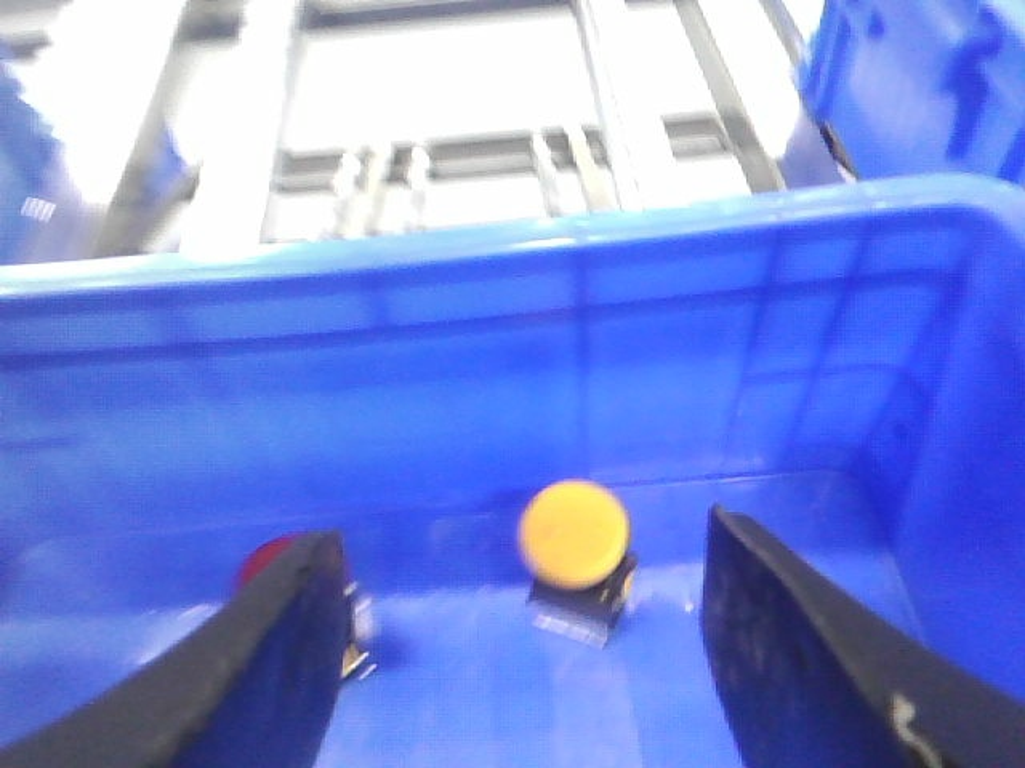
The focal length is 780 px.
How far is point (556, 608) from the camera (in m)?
0.308
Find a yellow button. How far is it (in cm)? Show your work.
Location: (574, 527)
Opposite edges: (519, 534), (628, 534)
Span in the image = 628 − 519 = 109 px
Real span ≈ 3.9 cm
Distance from the camera = focal length × real span ÷ span in the image = 780 × 3.9 ÷ 109 = 27.9 cm
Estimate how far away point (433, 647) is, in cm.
33.3
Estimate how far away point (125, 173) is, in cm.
54.4
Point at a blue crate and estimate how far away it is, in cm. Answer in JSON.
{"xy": [803, 360], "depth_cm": 30.4}
